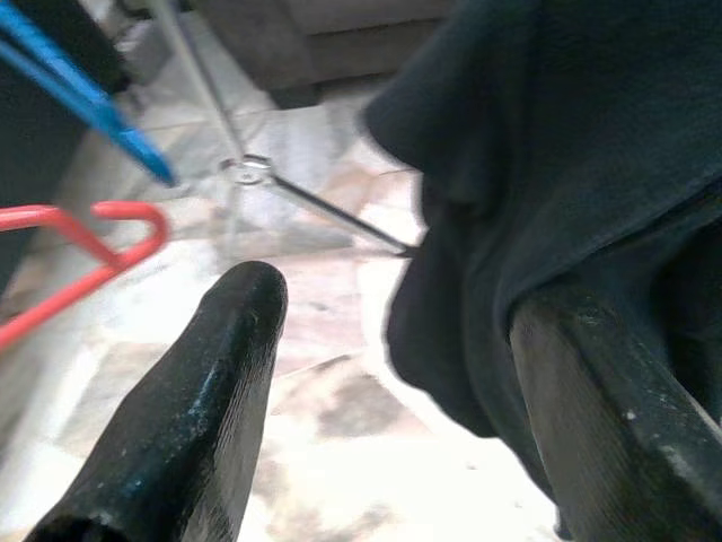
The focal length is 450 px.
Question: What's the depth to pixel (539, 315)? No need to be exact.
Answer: 3 inches

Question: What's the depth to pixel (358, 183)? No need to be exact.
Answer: 40 inches

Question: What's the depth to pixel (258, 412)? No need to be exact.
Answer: 3 inches

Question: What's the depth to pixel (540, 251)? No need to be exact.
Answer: 3 inches

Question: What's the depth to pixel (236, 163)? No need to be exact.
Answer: 27 inches

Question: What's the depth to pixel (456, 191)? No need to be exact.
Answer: 4 inches

